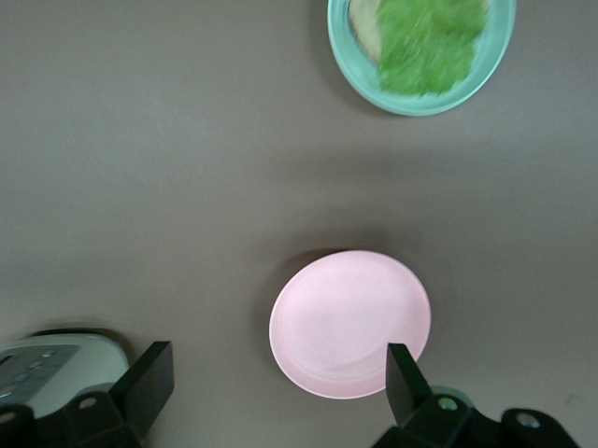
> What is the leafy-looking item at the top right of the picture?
a piece of lettuce
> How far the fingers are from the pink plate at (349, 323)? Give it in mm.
about 310mm
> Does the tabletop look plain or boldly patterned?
plain
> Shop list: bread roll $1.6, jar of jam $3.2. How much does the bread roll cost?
$1.6
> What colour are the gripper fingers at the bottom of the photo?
black
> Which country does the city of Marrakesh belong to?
Marrakesh is in Morocco.
